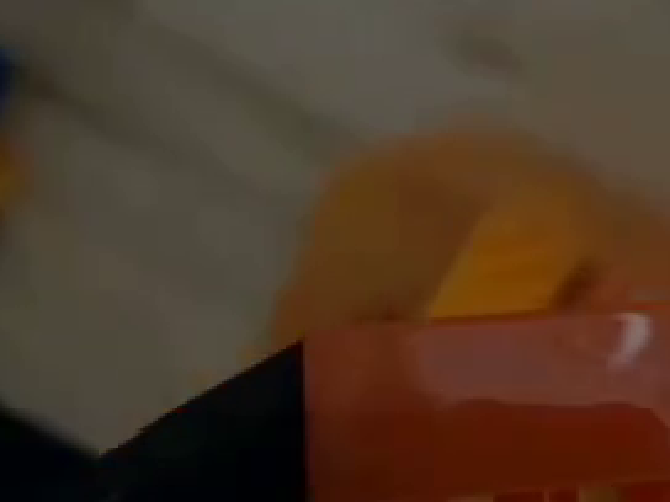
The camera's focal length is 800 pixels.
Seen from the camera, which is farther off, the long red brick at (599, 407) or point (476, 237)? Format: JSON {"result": "point (476, 237)"}
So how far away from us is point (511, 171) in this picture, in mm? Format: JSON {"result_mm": 268}
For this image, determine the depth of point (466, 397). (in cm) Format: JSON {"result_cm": 8.4}
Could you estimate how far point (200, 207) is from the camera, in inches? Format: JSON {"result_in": 12.6}
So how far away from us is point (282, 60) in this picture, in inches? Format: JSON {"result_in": 11.1}
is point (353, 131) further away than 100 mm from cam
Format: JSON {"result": true}
